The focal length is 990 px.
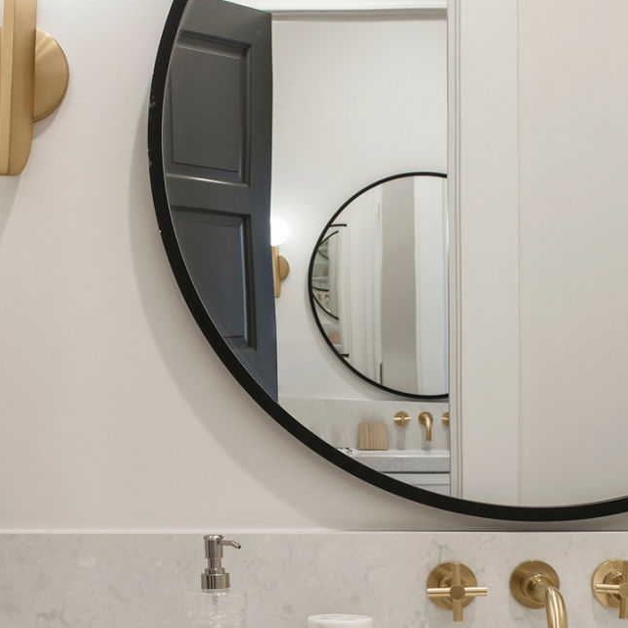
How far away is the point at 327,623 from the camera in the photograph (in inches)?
43.5

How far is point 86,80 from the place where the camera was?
49.3 inches

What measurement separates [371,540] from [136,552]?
0.92 ft

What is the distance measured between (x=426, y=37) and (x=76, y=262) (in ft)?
1.66

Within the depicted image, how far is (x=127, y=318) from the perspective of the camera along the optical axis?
123cm

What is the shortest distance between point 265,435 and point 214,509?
11 cm

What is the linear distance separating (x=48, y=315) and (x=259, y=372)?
269 millimetres

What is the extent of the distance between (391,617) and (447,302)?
38 centimetres

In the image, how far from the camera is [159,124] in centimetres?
122

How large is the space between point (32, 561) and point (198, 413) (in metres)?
0.26

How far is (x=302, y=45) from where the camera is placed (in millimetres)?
1214

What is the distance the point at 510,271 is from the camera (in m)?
1.21

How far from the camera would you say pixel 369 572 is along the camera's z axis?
1171 mm

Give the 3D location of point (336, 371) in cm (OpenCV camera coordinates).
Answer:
(3, 7, 120)

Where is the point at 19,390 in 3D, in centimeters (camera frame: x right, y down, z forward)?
(-36, 9, 122)

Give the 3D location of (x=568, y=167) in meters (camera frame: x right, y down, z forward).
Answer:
(0.31, -0.18, 1.22)

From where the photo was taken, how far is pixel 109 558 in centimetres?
118

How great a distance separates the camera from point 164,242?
122 cm
